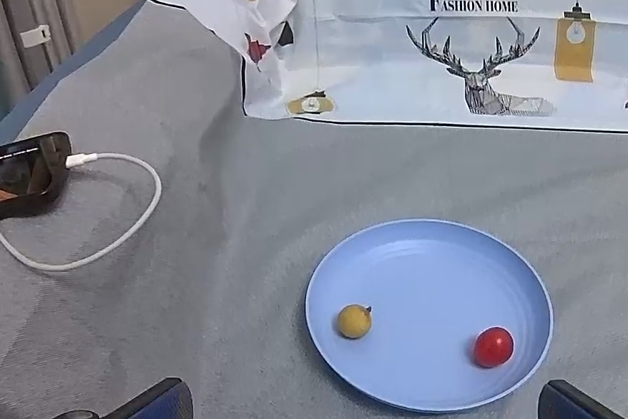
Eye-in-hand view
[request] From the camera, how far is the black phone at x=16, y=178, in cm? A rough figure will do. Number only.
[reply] 30
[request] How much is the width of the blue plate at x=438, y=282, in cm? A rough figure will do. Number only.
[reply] 20
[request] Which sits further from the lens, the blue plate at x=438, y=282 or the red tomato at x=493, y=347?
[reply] blue plate
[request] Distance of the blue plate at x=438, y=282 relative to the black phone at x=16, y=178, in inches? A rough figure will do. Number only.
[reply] 14
